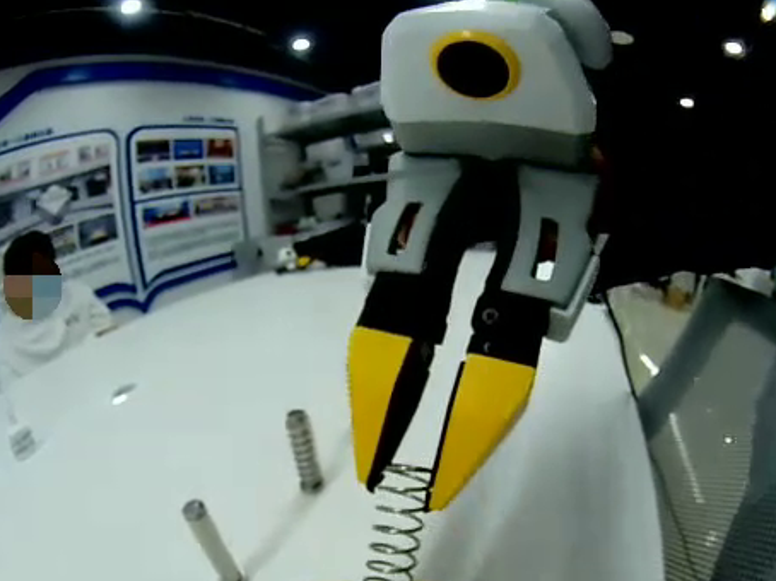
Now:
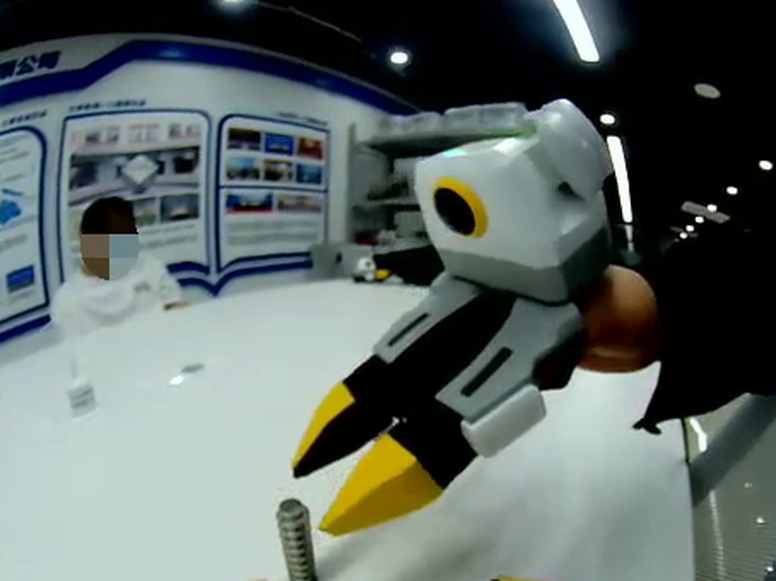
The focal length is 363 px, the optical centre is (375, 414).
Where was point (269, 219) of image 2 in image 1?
[188, 226]
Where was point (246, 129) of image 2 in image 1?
[155, 139]
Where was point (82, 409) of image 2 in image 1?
[26, 453]
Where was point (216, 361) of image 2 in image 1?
[145, 378]
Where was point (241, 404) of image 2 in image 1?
[171, 416]
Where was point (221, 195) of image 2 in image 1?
[137, 211]
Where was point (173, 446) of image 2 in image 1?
[111, 472]
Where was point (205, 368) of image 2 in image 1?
[139, 386]
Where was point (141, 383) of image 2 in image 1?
[76, 416]
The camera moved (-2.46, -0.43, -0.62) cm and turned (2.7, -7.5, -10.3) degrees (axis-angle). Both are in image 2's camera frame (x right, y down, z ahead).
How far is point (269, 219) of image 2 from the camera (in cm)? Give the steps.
Same point in image 1: (188, 226)
Lens distortion: too large to triangulate
Depth: about 220.8 cm
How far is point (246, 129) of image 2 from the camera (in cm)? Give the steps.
Same point in image 1: (155, 139)
Lens distortion: too large to triangulate
Depth: about 174.0 cm
